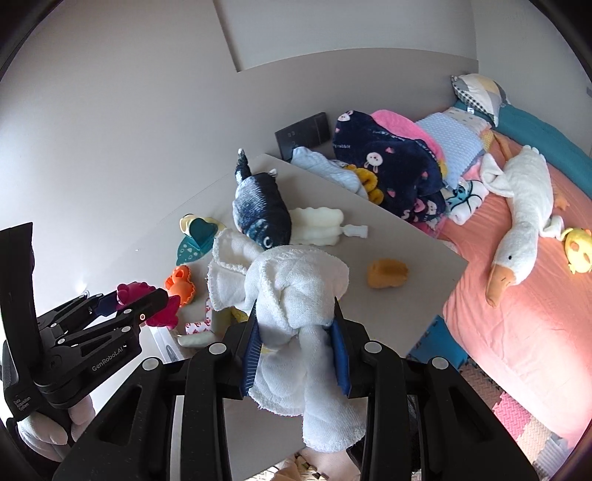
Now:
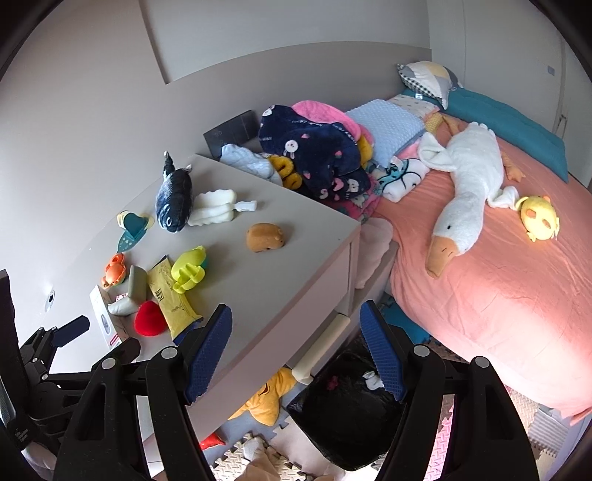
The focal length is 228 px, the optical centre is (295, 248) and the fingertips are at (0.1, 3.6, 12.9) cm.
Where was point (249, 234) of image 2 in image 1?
[375, 270]
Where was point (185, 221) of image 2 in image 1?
[288, 242]
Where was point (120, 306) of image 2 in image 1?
[197, 340]
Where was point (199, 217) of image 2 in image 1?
[298, 237]
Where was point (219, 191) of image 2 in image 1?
[323, 209]
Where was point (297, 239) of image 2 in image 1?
[417, 278]
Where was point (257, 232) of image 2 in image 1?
[386, 269]
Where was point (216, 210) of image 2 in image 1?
[322, 232]
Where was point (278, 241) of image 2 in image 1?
[404, 280]
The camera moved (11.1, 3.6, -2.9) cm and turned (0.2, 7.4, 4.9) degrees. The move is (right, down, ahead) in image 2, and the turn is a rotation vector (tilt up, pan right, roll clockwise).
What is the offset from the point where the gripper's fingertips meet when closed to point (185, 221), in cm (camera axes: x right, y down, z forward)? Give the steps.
In image 1: (288, 242)
Lens distortion: too large to triangulate
Estimated depth ≈ 28.5 cm
Right of the camera ≈ -15.0 cm
Down from the camera ≈ -3.8 cm
Offset = (right, down, depth) - fingertips = (-15.0, -3.8, 28.5) - (0.1, 3.6, 12.9) = (-15.1, -7.4, 15.6) cm
Would closing now pinch that exact spot? no
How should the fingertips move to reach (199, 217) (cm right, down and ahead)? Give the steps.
In image 1: (298, 237)
Lens distortion: too large to triangulate
Estimated depth ≈ 32.3 cm
Right of the camera ≈ -14.6 cm
Down from the camera ≈ -4.7 cm
Offset = (right, down, depth) - fingertips = (-14.6, -4.7, 32.3) - (0.1, 3.6, 12.9) = (-14.7, -8.3, 19.4) cm
Would closing now pinch that exact spot? no
